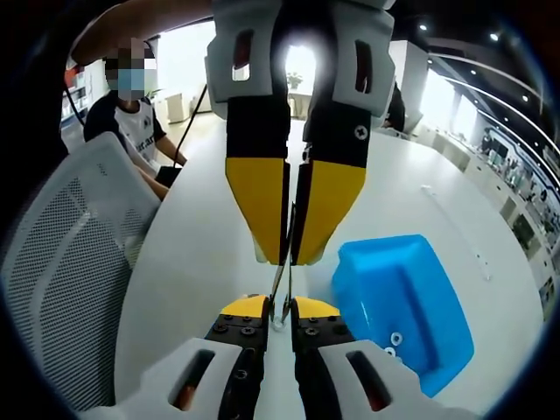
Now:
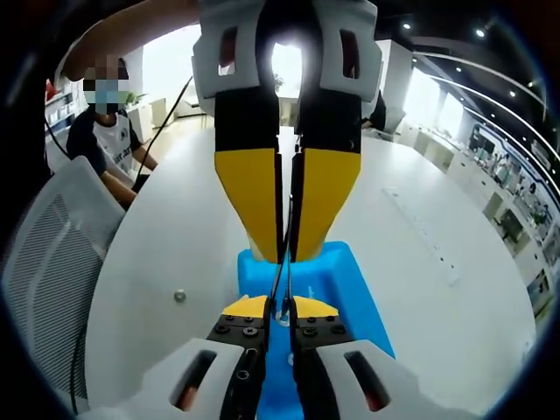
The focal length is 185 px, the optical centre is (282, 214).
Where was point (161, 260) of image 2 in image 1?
[220, 256]
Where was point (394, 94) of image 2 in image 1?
[410, 95]
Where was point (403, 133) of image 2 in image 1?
[421, 135]
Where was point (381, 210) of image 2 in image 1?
[426, 208]
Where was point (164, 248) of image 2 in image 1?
[222, 243]
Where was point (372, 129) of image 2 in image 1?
[391, 129]
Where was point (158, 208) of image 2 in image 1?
[205, 197]
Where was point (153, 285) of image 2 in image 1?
[214, 288]
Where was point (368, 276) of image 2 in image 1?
hidden
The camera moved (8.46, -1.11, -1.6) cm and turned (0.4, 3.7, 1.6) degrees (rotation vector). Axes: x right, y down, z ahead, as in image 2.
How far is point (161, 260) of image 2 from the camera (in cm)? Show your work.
Same point in image 1: (220, 256)
Lens distortion: too large to triangulate
Depth by eye ≈ 21.0 cm
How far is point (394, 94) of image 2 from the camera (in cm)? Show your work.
Same point in image 1: (410, 95)
Lens distortion: too large to triangulate
Depth by eye ≈ 274.7 cm
